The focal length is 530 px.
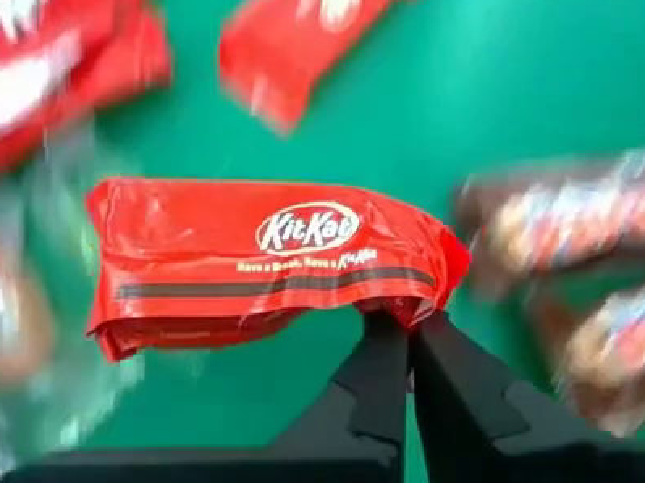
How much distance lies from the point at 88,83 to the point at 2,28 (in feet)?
0.105

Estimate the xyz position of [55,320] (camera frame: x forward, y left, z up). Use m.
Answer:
(0.138, 0.069, -0.021)

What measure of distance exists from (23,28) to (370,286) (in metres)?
0.138

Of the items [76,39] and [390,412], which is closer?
[390,412]

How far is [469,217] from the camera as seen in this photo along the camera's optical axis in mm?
155

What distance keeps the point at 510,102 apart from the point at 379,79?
1.83 inches

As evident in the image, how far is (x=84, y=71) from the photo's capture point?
0.155 meters

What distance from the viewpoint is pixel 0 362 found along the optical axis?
132mm

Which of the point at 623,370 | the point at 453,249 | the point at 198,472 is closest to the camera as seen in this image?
the point at 198,472

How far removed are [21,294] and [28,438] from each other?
36 mm

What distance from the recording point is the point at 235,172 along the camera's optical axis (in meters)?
0.166

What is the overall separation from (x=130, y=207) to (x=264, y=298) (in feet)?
0.108

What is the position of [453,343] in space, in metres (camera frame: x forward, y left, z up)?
(0.086, -0.022, -0.017)

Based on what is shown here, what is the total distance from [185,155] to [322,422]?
123 mm

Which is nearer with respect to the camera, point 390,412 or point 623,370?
point 390,412

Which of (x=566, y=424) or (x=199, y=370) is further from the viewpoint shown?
(x=199, y=370)

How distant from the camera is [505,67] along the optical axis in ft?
0.607

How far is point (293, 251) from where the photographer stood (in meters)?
0.098

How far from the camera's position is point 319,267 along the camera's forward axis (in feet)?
0.313

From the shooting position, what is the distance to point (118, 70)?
0.520 ft

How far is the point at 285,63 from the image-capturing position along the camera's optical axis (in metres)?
0.170

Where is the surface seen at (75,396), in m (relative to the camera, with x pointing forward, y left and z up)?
(0.133, 0.062, -0.039)

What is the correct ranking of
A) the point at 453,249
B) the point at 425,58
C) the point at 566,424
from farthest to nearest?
1. the point at 425,58
2. the point at 453,249
3. the point at 566,424
